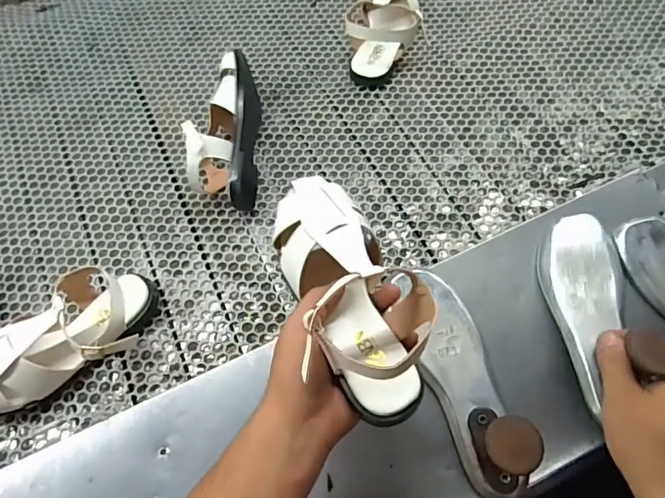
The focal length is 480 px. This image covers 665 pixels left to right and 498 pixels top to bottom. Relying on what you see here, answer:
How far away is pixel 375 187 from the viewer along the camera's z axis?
665 millimetres

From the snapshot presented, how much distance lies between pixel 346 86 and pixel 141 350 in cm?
48.6

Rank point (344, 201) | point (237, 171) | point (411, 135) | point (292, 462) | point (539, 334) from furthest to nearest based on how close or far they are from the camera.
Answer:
point (411, 135) → point (237, 171) → point (539, 334) → point (344, 201) → point (292, 462)

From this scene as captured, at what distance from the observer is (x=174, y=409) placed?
52.2cm

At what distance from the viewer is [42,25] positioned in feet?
2.88

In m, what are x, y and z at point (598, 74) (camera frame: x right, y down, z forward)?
(0.405, -0.266, 0.731)

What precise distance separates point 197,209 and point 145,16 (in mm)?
447

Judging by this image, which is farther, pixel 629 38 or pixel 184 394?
pixel 629 38

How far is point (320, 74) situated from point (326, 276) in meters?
0.48

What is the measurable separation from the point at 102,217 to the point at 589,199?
64.9cm

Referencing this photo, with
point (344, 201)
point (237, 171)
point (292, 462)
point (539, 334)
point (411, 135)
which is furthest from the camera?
point (411, 135)

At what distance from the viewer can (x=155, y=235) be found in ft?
2.15

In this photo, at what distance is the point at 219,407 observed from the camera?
51.5 centimetres

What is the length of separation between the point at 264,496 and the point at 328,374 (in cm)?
9.9

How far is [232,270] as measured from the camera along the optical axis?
62.3 cm

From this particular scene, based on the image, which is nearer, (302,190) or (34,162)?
(302,190)

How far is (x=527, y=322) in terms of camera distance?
0.53m

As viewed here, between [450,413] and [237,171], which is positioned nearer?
[450,413]

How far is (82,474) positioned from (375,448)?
0.31 meters

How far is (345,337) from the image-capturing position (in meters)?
0.41

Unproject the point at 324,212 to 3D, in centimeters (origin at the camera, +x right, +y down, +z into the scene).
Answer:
(-0.8, -3.3, 43.2)

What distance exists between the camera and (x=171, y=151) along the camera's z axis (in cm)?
72.7

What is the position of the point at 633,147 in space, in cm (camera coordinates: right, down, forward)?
(41.5, -14.0, 66.1)
